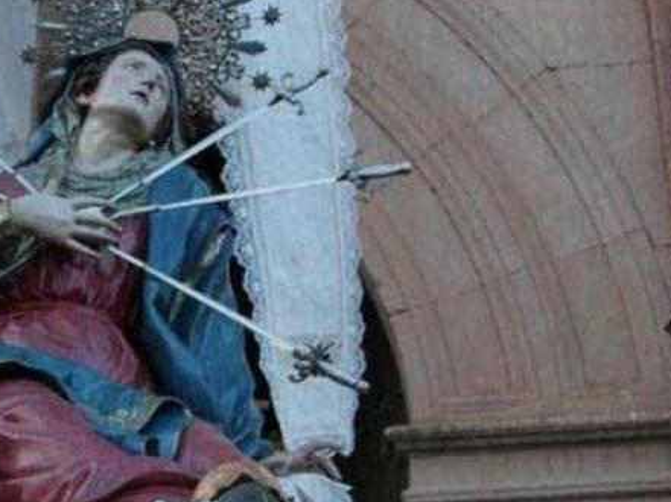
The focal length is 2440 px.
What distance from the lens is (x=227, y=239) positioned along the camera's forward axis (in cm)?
594

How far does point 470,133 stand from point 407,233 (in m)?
0.49

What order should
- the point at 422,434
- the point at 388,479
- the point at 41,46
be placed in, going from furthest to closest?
the point at 388,479 > the point at 422,434 > the point at 41,46

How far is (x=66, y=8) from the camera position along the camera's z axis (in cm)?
598

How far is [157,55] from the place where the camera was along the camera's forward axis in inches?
232

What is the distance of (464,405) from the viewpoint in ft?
31.4

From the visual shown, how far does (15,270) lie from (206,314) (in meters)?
0.48

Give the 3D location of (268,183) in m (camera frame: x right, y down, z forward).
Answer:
(-0.18, -0.18, 6.40)

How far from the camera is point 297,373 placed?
5.57 meters

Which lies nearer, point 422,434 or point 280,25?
point 280,25

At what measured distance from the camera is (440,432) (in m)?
9.45

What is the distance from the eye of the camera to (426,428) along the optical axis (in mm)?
9474

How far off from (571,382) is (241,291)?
1.33m

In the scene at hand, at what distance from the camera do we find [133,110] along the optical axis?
5.75 m

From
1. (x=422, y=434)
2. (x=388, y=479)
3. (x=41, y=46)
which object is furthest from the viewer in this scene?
(x=388, y=479)

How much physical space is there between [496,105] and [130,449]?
510 centimetres

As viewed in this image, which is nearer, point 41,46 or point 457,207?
point 41,46

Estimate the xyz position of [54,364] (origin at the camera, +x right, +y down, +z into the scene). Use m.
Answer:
(-0.61, 0.25, 5.27)

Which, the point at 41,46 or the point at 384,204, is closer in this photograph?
the point at 41,46

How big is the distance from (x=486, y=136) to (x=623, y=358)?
3.52 ft

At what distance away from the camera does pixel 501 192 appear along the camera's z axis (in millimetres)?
9865

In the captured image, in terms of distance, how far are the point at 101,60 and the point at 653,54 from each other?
4584 millimetres

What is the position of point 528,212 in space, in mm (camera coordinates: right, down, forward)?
(772, -156, 9826)
